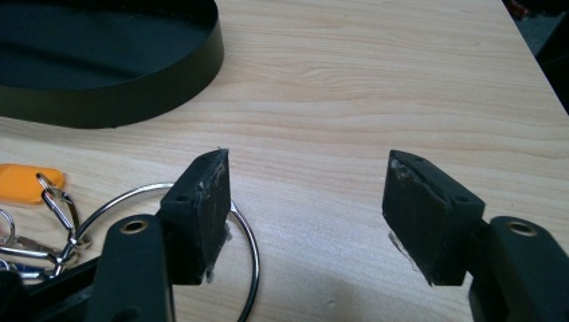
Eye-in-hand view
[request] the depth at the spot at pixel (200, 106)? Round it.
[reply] Along the camera's viewing axis, the spot at pixel (200, 106) is 19 centimeters out.
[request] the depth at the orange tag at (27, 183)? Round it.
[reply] Along the camera's viewing axis, the orange tag at (27, 183) is 15 centimeters out.
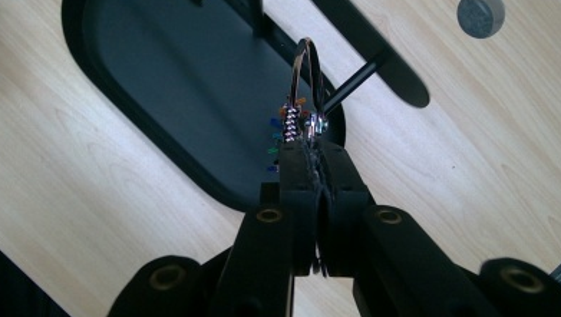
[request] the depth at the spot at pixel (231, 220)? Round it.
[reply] Along the camera's viewing axis, the spot at pixel (231, 220) is 32 centimeters out.
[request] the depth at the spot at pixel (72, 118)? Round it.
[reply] Along the camera's viewing axis, the spot at pixel (72, 118) is 31 centimeters out.
